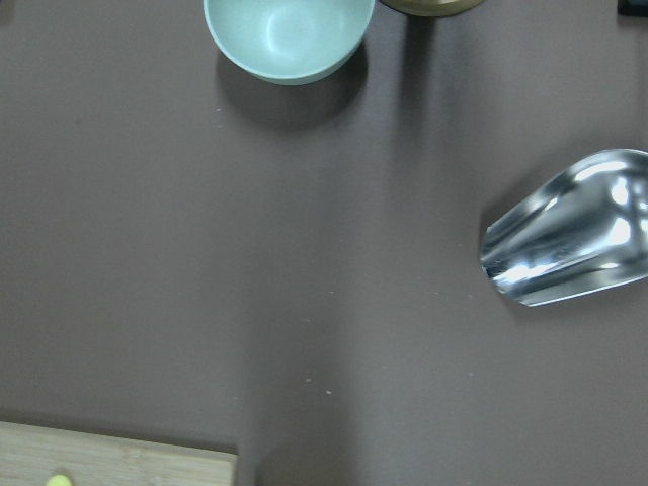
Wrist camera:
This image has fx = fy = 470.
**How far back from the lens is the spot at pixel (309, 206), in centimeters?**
~40.7 centimeters.

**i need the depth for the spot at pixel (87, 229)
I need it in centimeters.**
~42.3 centimeters.

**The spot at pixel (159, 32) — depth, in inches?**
~16.9 inches.

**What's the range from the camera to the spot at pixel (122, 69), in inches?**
~17.0 inches.

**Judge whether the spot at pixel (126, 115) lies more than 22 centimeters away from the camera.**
Yes.

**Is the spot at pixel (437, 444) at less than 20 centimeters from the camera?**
No.

